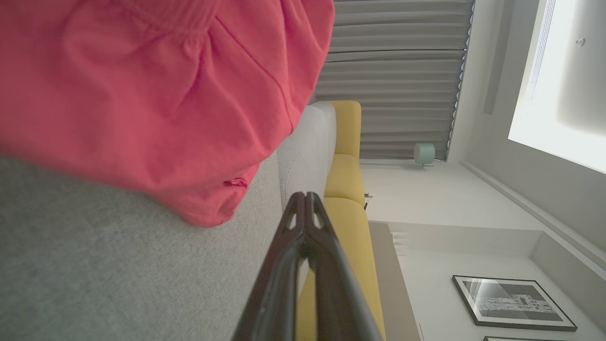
From the viewpoint of this photo, the point at <53, 278> is 4 inches away.
From the viewpoint of this photo, the point at <44, 194> is 4 inches away.
From the viewpoint of this photo, the point at <65, 288> is 4 inches away.
From the viewpoint of this photo, the point at <58, 232> is 4 inches away.
From the viewpoint of this photo, the point at <112, 311> is 5 inches away.
